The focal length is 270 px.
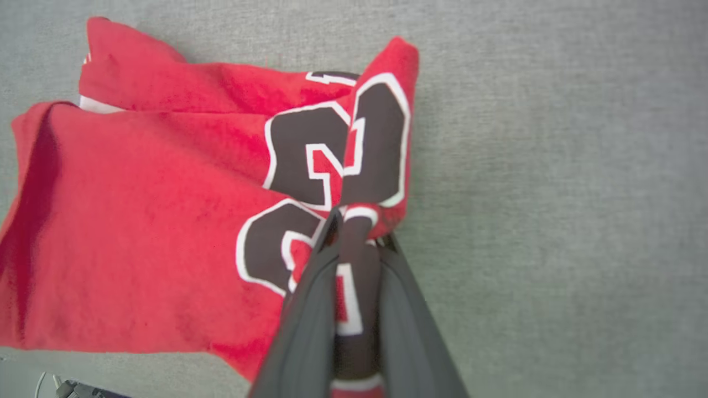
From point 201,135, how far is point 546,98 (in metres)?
0.163

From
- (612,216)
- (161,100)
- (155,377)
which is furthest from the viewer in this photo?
(155,377)

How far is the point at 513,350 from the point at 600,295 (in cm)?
4.6

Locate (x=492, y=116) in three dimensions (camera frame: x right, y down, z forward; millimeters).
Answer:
(65, -36, 124)

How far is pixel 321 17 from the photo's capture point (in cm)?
14.0

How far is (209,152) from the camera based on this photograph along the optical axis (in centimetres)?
12.9

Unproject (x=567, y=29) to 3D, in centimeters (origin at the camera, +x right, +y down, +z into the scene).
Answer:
(9.9, -7.7, 12.0)

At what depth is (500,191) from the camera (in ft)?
0.404

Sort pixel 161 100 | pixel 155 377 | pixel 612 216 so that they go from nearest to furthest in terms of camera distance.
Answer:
1. pixel 612 216
2. pixel 161 100
3. pixel 155 377

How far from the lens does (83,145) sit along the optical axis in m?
0.138

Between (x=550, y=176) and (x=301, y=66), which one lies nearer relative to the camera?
(x=550, y=176)

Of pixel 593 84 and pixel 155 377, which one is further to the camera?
pixel 155 377

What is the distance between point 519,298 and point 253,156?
0.139 meters

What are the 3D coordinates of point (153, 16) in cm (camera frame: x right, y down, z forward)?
(-12.4, -11.2, 16.2)

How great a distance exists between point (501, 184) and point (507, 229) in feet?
0.068

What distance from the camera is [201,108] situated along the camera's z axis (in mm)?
132

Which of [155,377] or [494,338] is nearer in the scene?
[494,338]

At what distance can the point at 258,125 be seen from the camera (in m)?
0.123

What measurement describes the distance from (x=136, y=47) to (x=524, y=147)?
0.198 m

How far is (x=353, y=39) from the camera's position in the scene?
0.136m

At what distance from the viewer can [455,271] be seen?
12.6 centimetres

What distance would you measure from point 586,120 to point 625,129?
17 mm

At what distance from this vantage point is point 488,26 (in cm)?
12.6
